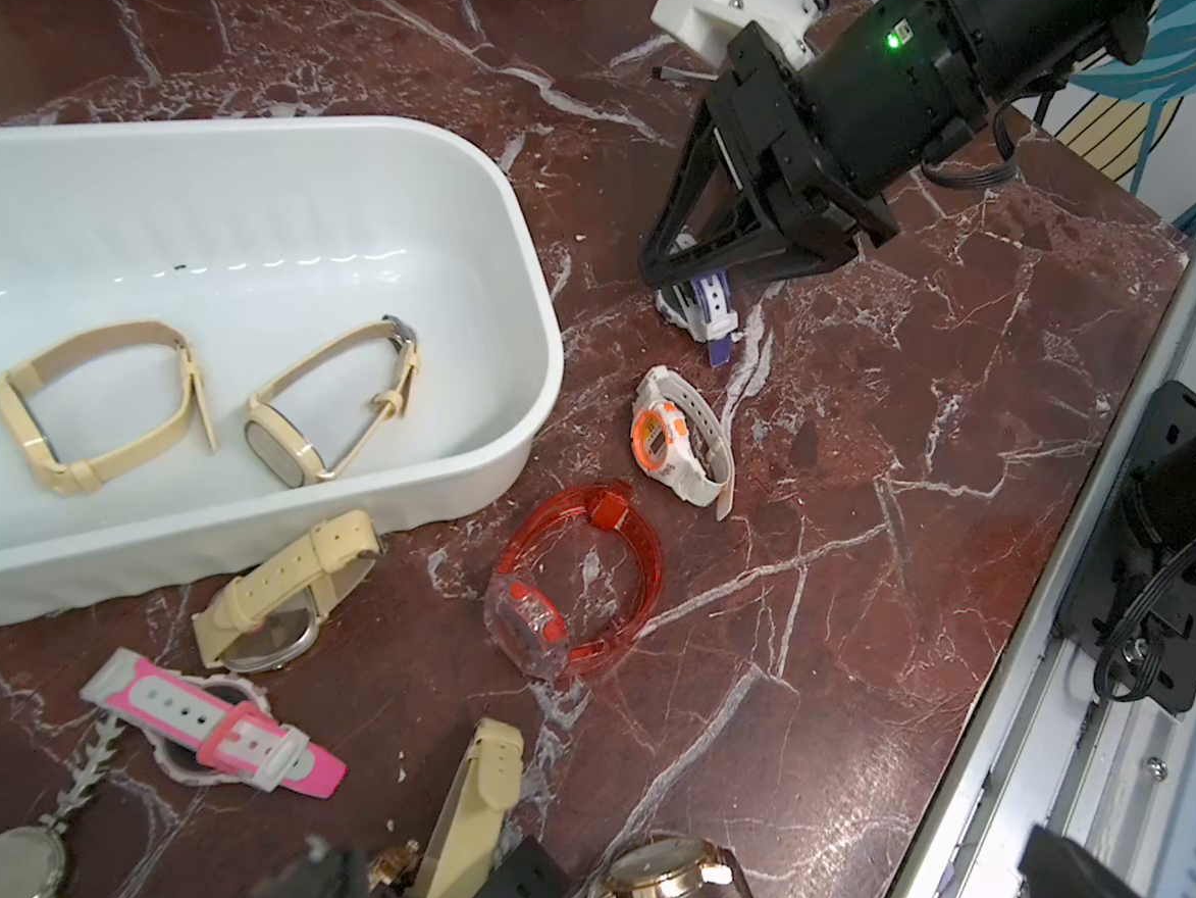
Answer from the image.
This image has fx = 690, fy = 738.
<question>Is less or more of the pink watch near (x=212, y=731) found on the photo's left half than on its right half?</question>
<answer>more</answer>
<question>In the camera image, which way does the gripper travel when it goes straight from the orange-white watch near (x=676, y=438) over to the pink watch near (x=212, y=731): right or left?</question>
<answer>left</answer>
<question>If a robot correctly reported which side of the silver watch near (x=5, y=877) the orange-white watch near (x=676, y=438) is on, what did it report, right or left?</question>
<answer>right</answer>
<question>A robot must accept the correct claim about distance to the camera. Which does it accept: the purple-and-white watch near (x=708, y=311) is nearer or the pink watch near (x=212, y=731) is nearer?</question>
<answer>the pink watch is nearer</answer>
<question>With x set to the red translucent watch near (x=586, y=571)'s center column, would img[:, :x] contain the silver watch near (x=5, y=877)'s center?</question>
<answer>yes</answer>
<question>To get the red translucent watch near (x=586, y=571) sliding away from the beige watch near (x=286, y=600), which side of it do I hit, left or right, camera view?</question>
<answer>left</answer>
